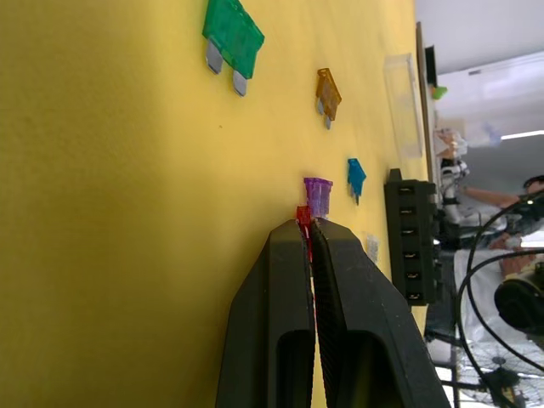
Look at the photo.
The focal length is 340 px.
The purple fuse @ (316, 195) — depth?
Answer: about 119 mm
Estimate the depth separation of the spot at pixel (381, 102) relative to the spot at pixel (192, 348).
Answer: about 213 mm
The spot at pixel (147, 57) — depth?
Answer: about 66 mm
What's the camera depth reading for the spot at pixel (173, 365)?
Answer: about 63 mm
